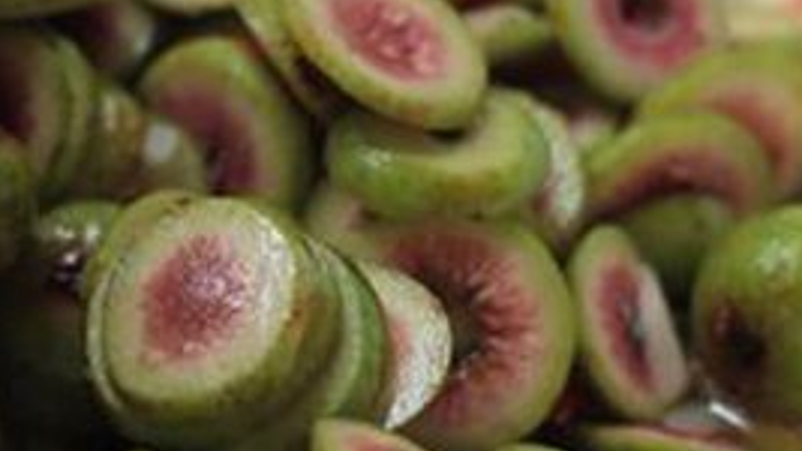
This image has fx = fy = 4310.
What's the camera's distance to the sliced fig seen at 488,329? Use a full sentence.
=> Seen from the camera, the sliced fig seen at 488,329 lies at a depth of 20.5 inches.
The sliced fig seen at 488,329 — how long is it? Use a full sentence.
=> The real-world length of the sliced fig seen at 488,329 comes to approximately 1.1 inches.
